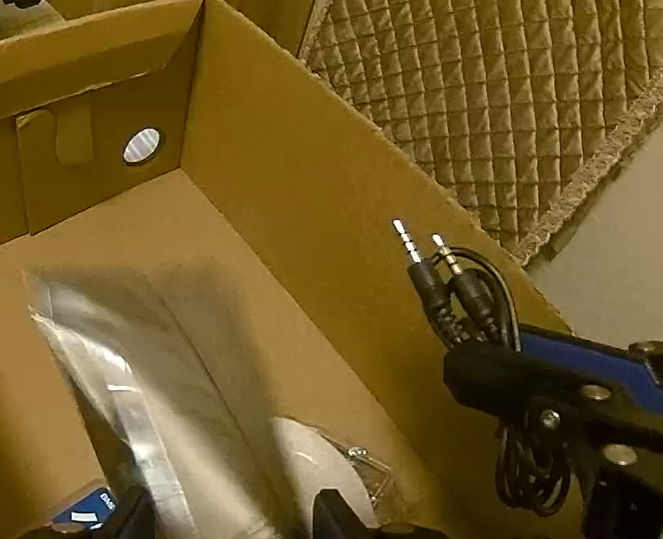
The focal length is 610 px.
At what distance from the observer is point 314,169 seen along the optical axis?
0.28m

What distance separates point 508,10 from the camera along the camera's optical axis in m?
0.60

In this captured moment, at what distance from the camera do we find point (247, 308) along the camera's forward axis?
0.33m

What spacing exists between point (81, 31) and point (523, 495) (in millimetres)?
248

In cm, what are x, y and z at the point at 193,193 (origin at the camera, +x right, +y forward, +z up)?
(-8.2, 36.5, 4.7)

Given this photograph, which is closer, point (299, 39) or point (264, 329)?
point (264, 329)

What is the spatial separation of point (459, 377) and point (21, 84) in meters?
0.21

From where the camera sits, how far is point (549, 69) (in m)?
0.59

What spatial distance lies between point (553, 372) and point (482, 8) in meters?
0.58

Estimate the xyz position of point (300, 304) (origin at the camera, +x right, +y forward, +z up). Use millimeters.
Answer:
(-17, 339, -19)

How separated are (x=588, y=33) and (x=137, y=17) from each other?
1.538 feet

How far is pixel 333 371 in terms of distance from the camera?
0.32 meters

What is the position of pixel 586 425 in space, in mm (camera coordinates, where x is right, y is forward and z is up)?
(57, 124, -32)

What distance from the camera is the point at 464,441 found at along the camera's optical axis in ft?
0.91

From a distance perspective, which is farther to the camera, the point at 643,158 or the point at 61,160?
the point at 643,158

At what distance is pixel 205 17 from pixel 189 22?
0.42 inches

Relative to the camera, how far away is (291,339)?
32.6 cm

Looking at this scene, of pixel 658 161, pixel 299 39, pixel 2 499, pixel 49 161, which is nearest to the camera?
pixel 2 499

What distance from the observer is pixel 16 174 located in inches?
10.84

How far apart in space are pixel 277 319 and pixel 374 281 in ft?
0.23

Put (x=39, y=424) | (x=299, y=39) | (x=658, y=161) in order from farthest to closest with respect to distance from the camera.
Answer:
(x=299, y=39) → (x=658, y=161) → (x=39, y=424)

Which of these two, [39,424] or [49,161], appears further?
[49,161]

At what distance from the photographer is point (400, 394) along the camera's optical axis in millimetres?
302
